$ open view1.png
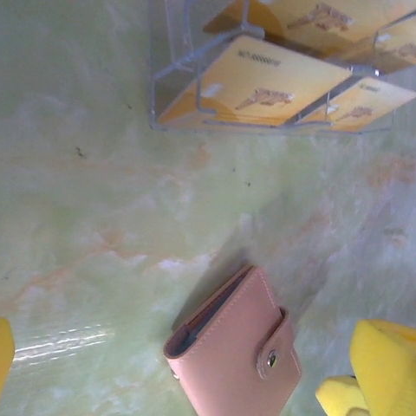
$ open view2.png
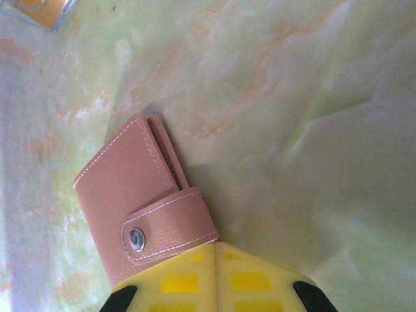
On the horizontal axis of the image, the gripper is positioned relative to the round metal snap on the right.
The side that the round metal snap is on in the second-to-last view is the right.
